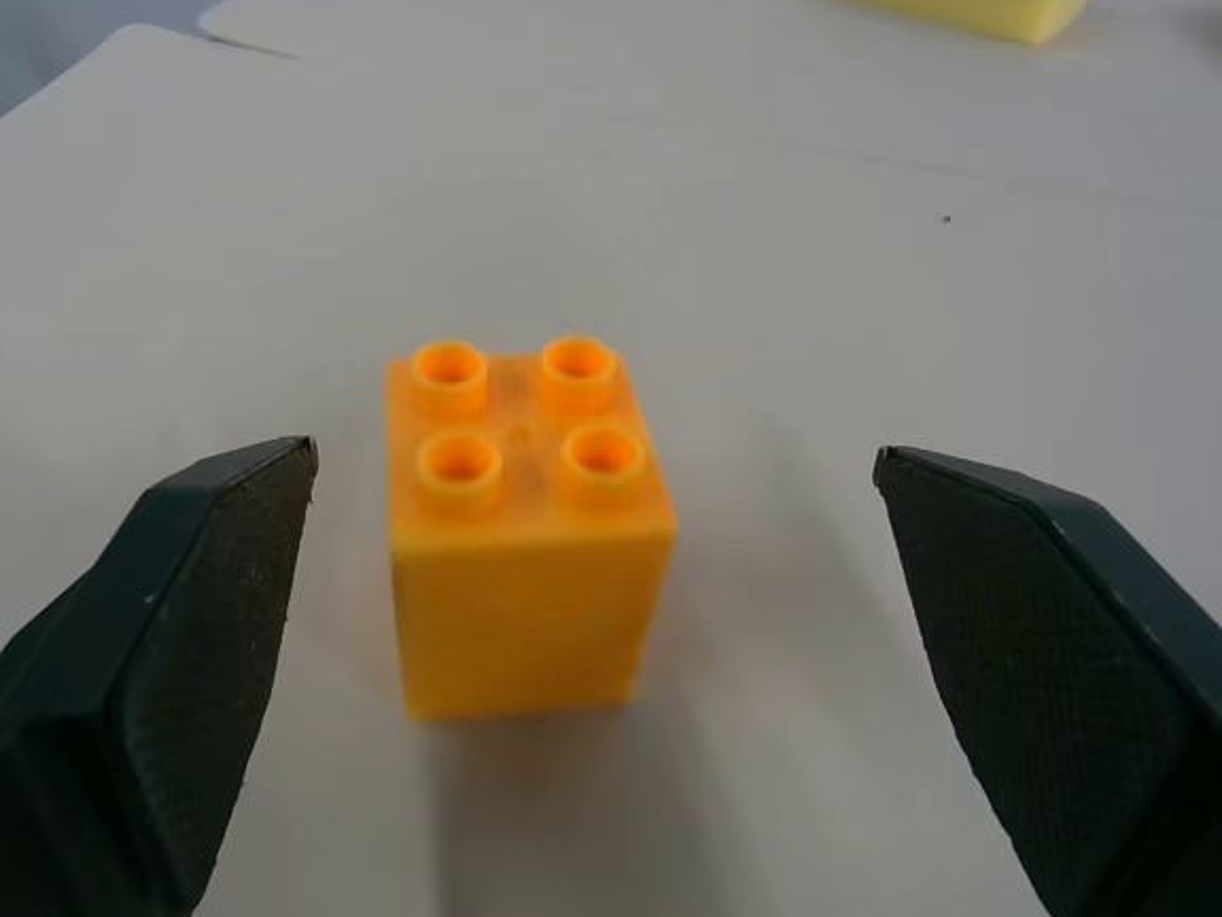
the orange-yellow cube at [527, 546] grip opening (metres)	0.032
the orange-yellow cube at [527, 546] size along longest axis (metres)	0.049
